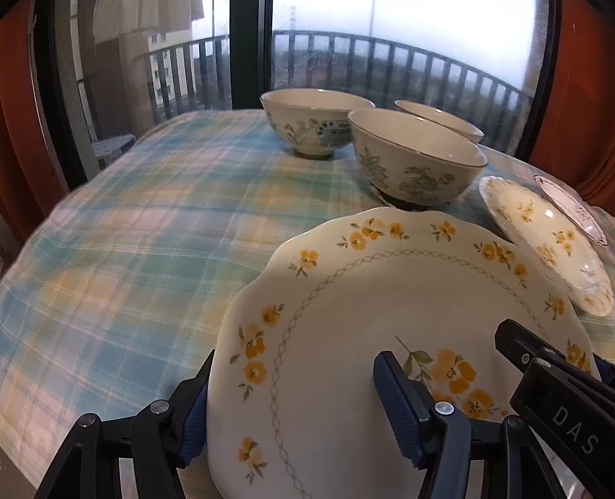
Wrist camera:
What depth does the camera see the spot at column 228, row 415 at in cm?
Approximately 7.8 cm
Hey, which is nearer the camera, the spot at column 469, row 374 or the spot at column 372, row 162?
The spot at column 469, row 374
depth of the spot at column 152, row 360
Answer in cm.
Approximately 11.6 cm
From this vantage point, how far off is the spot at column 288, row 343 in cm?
Approximately 11.5 cm
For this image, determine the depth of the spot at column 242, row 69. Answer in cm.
Approximately 50.3 cm
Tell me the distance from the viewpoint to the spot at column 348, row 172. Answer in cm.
Approximately 27.1 cm
